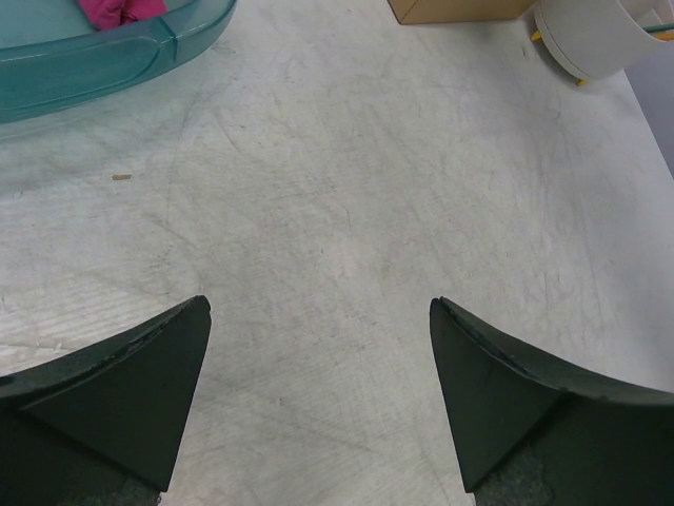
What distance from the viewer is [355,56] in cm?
37.0

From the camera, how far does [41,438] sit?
65mm

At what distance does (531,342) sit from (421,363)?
128mm

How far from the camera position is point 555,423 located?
0.065 metres

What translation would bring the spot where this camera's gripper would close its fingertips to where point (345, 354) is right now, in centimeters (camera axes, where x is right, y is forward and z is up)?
(1.3, 14.2, -5.1)

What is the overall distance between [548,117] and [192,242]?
439mm

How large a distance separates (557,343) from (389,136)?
0.828 feet

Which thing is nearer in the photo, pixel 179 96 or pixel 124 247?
pixel 124 247

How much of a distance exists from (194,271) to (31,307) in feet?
0.282

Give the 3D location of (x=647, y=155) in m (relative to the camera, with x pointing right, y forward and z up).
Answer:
(0.443, 0.580, 0.145)

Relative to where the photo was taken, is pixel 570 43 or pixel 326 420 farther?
pixel 570 43

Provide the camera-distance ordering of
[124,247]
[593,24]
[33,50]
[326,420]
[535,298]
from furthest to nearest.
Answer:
[593,24] > [535,298] > [326,420] > [124,247] > [33,50]

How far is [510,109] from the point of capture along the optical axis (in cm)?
45.7

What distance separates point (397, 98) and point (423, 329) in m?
0.210

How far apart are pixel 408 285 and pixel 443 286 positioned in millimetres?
37

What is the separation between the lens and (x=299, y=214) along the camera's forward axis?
30.3cm

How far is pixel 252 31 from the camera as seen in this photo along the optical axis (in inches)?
12.83

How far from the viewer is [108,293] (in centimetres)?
23.4

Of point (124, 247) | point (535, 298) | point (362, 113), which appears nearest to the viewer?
point (124, 247)

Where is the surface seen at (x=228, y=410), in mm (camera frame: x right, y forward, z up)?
(-64, 247, -91)

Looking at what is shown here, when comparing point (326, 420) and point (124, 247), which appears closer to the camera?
point (124, 247)

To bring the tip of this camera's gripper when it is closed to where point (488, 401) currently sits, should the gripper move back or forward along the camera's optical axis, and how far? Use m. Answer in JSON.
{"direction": "back", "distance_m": 0.055}

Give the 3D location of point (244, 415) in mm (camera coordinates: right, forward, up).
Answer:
(-55, 250, -96)

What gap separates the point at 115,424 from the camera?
0.086 metres

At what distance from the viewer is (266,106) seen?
0.314 meters

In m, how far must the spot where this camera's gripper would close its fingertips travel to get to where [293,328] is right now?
0.135

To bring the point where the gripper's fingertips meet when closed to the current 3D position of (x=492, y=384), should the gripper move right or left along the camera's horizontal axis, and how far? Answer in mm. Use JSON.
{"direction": "right", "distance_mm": 40}
